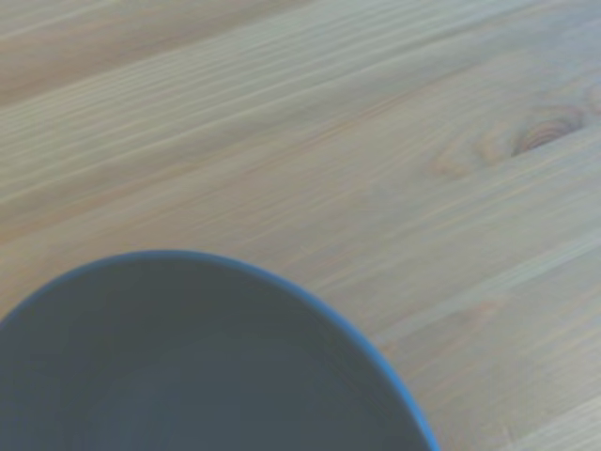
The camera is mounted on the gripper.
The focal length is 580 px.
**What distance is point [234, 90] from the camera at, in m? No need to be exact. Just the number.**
0.25

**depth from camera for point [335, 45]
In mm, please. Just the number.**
259

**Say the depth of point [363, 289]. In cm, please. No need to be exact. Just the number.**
22

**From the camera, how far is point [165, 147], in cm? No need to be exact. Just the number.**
24

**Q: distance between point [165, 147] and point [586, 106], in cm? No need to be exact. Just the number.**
18

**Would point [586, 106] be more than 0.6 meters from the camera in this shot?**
no

